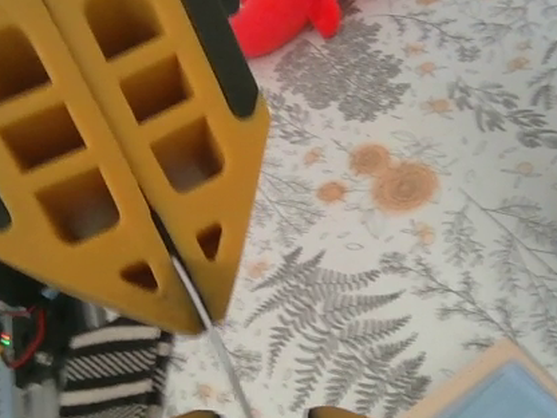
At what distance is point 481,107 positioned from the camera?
0.396 meters

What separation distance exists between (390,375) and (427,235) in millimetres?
98

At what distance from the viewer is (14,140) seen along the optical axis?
82mm

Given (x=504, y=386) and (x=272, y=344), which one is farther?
(x=272, y=344)

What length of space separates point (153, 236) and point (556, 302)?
27.5 cm

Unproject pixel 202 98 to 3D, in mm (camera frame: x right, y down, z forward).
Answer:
(-13, -18, 88)

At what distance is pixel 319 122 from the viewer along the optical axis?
46.1 centimetres

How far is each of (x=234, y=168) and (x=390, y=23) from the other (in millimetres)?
454

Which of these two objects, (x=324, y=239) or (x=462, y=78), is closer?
(x=324, y=239)

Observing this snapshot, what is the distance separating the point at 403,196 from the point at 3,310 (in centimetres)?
37.3

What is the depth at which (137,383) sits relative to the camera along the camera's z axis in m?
0.361

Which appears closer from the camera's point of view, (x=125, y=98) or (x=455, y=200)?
(x=125, y=98)

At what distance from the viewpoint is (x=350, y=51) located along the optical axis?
1.638 feet

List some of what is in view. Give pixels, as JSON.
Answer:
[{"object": "credit card", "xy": [234, 385]}]

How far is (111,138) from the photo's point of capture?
0.083 metres

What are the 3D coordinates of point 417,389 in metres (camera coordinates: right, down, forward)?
(0.079, 0.102, 0.295)

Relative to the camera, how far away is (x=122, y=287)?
8.5 cm

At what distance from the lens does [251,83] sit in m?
0.090
